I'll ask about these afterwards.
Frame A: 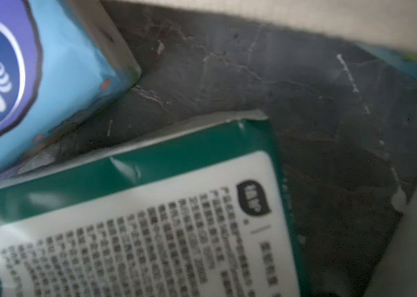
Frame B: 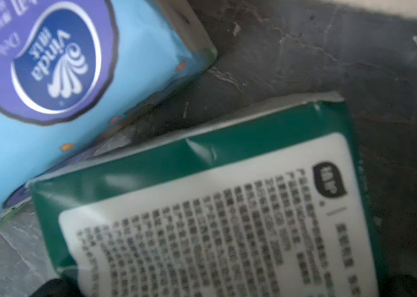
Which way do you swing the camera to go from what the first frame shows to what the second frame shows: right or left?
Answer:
left
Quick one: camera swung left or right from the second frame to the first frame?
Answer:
right
